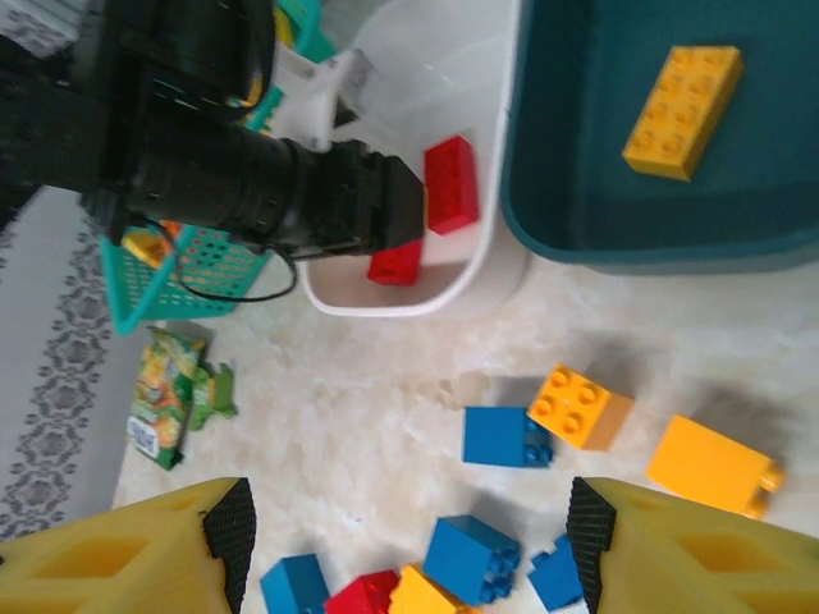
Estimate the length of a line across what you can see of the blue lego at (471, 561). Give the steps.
Physical size ≈ 5.0 cm
Opposite edges: (432, 539), (512, 584)
Size in pixels = √((512 - 432)² + (584 - 539)²) = 92 px
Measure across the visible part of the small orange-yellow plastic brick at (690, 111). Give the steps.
Physical size ≈ 3.6 cm
Opposite edges: (652, 93), (715, 123)
Size in pixels = √((715 - 652)² + (123 - 93)²) = 70 px
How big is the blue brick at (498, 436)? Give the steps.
Physical size ≈ 4.8 cm
Opposite edges: (463, 436), (550, 436)
Size in pixels = 550 - 463 = 87 px
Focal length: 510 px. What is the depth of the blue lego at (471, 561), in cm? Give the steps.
Distance from the camera = focal length · physical size / size in pixels = 510 · 5.0 / 92 = 27.7 cm
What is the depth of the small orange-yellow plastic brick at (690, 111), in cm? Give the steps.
Distance from the camera = focal length · physical size / size in pixels = 510 · 3.6 / 70 = 26.2 cm
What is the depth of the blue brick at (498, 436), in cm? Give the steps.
Distance from the camera = focal length · physical size / size in pixels = 510 · 4.8 / 87 = 28.1 cm
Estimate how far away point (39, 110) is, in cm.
17.7
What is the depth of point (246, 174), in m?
0.249
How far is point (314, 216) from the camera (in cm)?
28.7
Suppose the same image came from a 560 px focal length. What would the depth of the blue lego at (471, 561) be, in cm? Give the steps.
Distance from the camera = focal length · physical size / size in pixels = 560 · 5.0 / 92 = 30.4 cm
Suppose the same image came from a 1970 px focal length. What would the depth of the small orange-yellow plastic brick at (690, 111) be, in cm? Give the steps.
Distance from the camera = focal length · physical size / size in pixels = 1970 · 3.6 / 70 = 101.3 cm
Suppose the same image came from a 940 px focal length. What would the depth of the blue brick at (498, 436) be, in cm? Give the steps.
Distance from the camera = focal length · physical size / size in pixels = 940 · 4.8 / 87 = 51.9 cm
